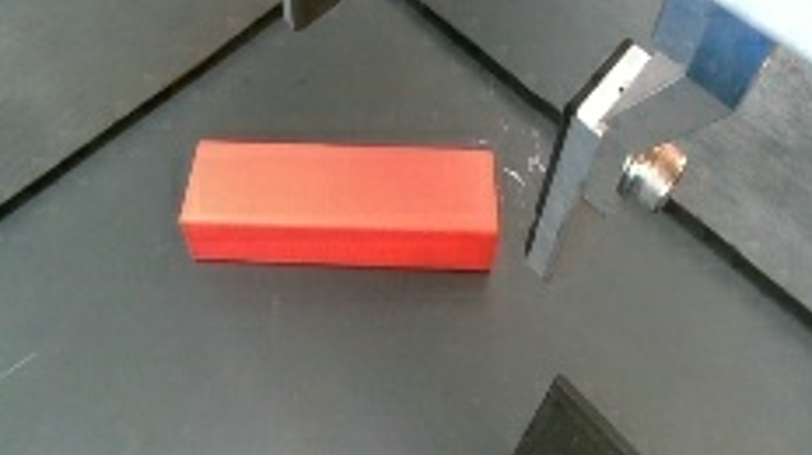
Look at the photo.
- The block @ (246, 201) — real length (cm)? Number only.
= 14.9
- Find the depth of the block @ (246, 201). (Unit: cm) Number only.
= 26.3
